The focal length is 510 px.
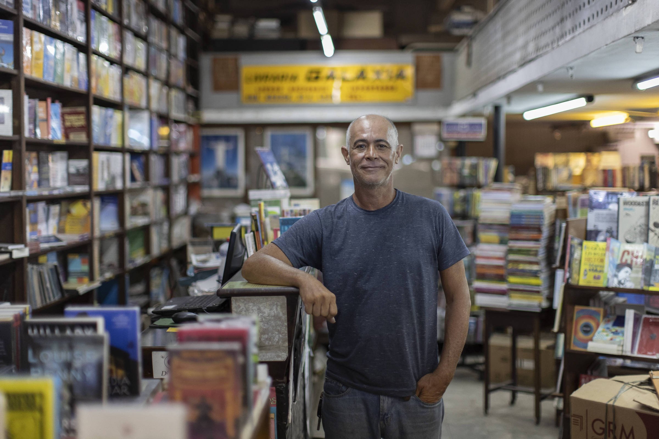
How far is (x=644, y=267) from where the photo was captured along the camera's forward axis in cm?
283

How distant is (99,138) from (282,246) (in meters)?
3.14

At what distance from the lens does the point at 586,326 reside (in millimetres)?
3074

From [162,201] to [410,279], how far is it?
4974 millimetres

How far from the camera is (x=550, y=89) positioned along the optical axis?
5.07 m

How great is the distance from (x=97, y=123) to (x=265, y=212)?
2.33 metres

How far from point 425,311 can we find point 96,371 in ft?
3.59

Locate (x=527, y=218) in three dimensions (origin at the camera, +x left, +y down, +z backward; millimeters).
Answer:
(-1461, -9, -3785)

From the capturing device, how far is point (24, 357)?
3.89 feet

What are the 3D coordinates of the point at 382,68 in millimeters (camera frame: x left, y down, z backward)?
(-795, -2262, -7691)

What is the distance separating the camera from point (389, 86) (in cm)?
771

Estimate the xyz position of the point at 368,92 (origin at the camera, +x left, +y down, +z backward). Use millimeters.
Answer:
(-578, -1904, -7707)

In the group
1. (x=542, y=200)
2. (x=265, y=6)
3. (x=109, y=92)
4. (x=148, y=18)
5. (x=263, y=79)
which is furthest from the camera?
(x=265, y=6)

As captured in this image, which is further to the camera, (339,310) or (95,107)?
(95,107)

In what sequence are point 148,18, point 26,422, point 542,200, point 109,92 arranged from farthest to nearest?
point 148,18 > point 109,92 > point 542,200 > point 26,422

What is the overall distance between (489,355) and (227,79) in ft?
18.0

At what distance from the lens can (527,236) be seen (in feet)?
12.5

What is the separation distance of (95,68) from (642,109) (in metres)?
6.36

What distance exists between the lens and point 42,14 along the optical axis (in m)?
3.46

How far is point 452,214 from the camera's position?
5758 mm

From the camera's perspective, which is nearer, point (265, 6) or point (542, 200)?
point (542, 200)

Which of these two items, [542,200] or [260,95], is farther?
[260,95]

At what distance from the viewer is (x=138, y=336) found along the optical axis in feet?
4.07
